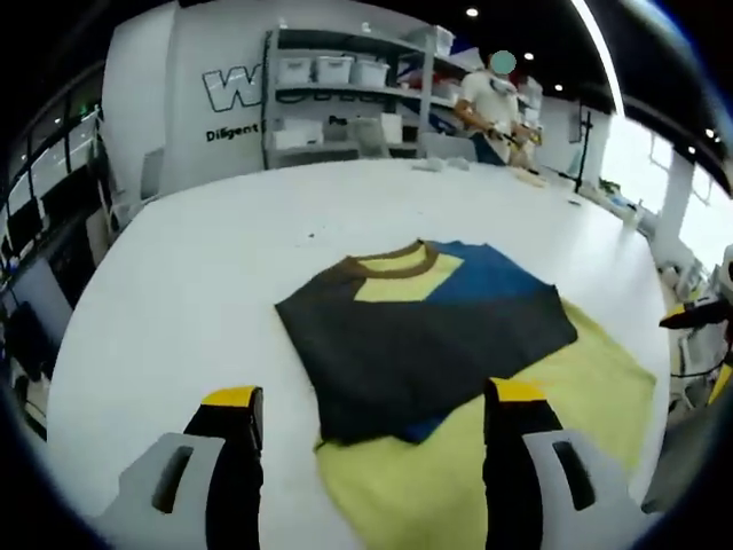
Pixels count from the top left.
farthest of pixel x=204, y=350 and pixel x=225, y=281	pixel x=225, y=281
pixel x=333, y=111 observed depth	2174 mm
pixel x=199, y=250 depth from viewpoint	323 mm
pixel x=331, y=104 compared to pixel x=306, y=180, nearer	pixel x=306, y=180
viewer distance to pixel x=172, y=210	487 mm
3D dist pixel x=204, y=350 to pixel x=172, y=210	555 mm
